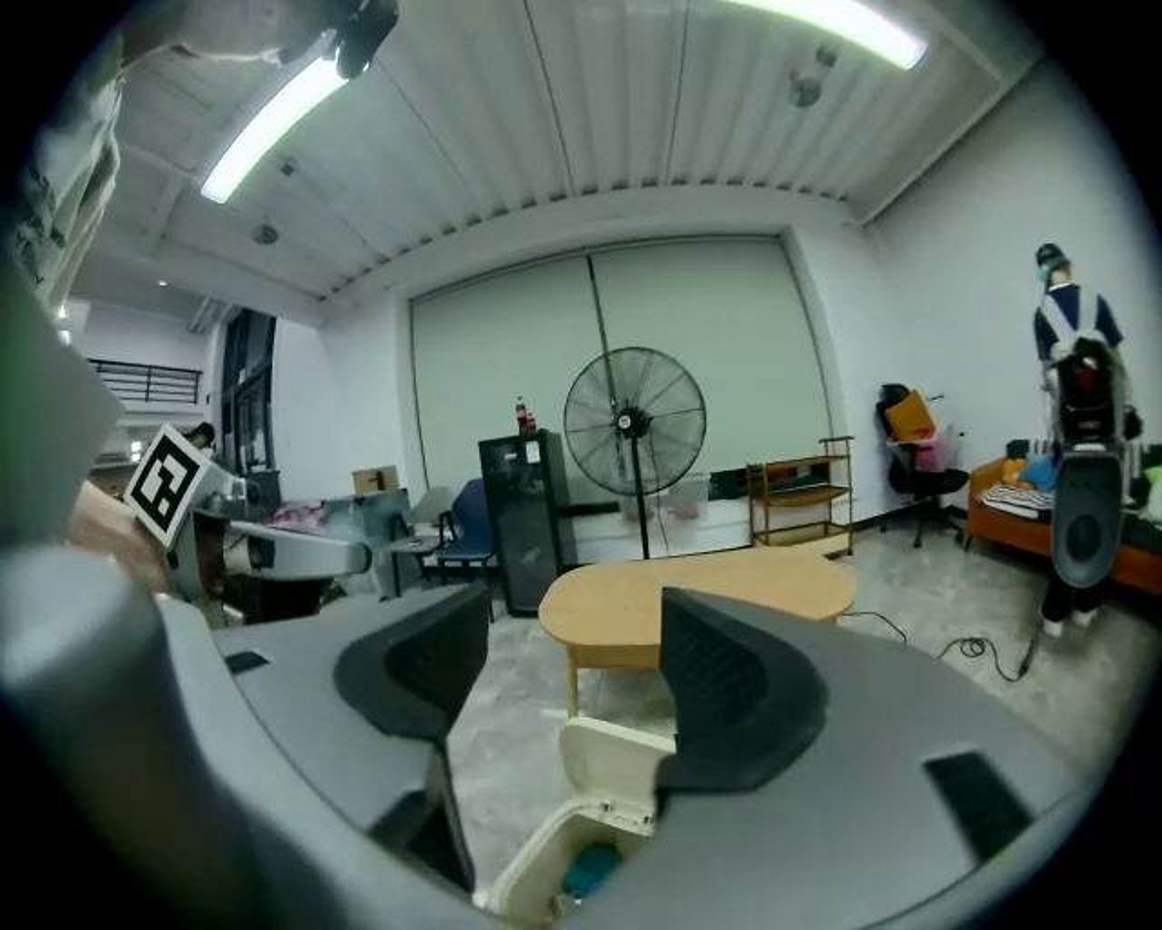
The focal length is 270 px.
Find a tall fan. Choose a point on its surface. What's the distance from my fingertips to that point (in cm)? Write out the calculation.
Where the fingertips would meet: at (558, 588), depth ≈ 10.7 cm
Tall fan: at (636, 407), depth ≈ 142.5 cm
Ahead = object depth - fingertip depth = 142.5 - 10.7 = 131.8 cm
Right of the fingertips ≈ 33.2 cm
Down from the fingertips ≈ -32.7 cm
Distance = √(ahead² + right² + down²) = √(131.8² + 33.2² + (-32.7)²) = 139.8 cm
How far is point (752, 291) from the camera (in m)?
1.803
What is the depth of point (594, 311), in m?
2.023
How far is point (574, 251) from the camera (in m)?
1.985
